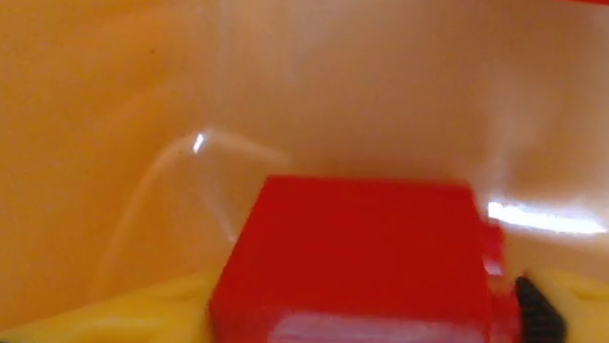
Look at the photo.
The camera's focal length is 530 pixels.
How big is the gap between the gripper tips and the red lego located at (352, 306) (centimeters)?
2.4cm

